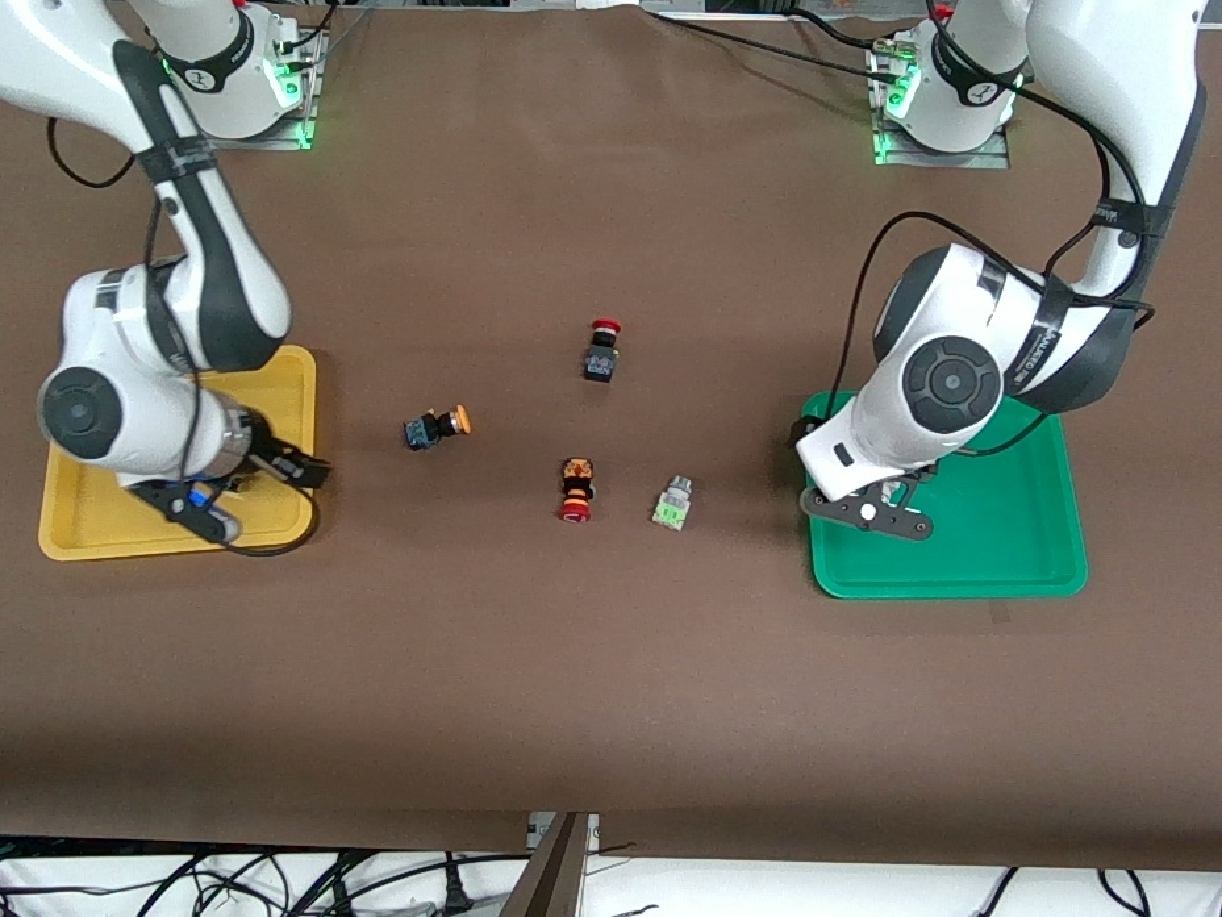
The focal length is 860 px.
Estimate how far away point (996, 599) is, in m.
1.033
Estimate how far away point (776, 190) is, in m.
1.229
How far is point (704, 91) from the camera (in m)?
1.266
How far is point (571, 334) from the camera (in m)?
1.156
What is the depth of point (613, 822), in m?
0.954
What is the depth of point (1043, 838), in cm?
95.8
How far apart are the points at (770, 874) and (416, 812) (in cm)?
40.1
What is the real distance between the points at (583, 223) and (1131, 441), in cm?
78.1
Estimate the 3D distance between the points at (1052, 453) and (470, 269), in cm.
80.0
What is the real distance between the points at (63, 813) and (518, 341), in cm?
76.8
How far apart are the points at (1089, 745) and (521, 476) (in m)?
0.740
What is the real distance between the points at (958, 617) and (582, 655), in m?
0.456
